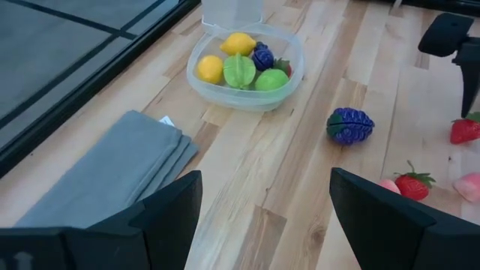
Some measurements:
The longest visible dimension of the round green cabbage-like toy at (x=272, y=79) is 0.046 m.
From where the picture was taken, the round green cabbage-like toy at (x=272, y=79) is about 0.344 m away.
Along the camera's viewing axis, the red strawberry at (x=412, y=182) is 0.270 m out.
